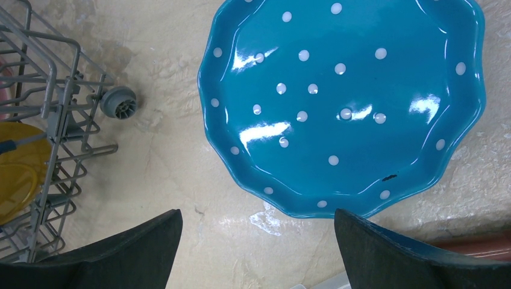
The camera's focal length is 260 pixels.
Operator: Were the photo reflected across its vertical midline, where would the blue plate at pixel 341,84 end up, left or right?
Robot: left
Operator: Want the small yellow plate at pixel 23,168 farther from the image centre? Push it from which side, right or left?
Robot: right
